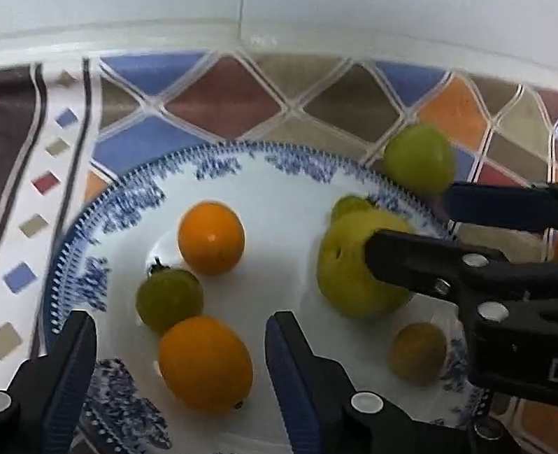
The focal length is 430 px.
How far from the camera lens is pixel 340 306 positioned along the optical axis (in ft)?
0.617

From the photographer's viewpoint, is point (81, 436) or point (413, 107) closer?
point (81, 436)

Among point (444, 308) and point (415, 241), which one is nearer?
point (415, 241)

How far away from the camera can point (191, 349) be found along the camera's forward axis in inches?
5.64

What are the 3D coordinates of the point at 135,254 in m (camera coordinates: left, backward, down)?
(0.068, -0.197, 0.014)

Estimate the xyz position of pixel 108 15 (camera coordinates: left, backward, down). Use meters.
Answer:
(0.120, -0.273, -0.159)

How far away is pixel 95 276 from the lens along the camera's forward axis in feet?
0.590

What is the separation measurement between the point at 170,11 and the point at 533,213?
0.274 metres

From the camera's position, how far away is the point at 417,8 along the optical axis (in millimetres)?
340

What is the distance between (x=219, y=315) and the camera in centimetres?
18.7

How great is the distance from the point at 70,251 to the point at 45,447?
0.441 feet

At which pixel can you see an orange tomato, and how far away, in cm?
(205, 364), 14.1 cm

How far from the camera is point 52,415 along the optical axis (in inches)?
2.76

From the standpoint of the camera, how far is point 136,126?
0.941 ft

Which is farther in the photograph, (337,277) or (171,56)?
(171,56)

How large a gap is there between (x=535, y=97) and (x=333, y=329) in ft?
1.253

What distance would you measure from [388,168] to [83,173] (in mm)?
191

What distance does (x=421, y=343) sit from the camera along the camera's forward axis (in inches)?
6.79
